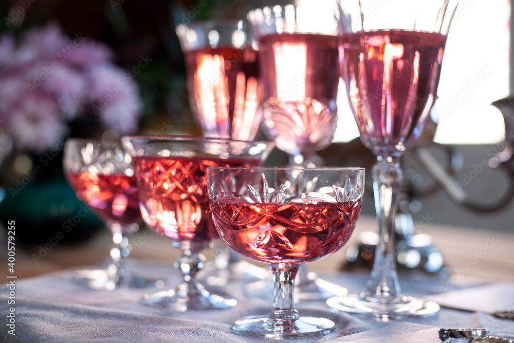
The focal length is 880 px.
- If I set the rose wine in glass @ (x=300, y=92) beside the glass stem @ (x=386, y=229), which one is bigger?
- The rose wine in glass
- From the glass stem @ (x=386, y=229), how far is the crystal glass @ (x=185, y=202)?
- Around 12.5 centimetres
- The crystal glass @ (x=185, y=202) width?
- Around 10.6 centimetres
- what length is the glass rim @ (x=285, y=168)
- Around 8.6 centimetres
